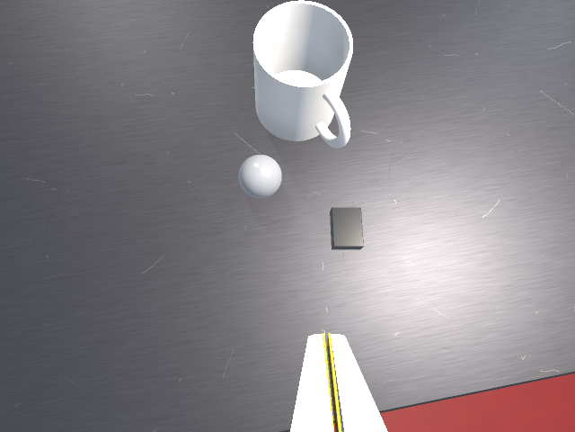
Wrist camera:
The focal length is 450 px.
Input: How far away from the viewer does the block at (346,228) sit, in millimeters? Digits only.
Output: 408
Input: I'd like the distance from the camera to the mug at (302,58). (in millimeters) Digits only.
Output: 441
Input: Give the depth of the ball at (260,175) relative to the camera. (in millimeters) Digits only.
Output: 392
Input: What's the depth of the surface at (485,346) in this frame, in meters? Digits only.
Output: 0.400
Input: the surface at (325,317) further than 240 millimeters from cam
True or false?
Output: true
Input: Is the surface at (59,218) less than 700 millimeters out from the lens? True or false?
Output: true
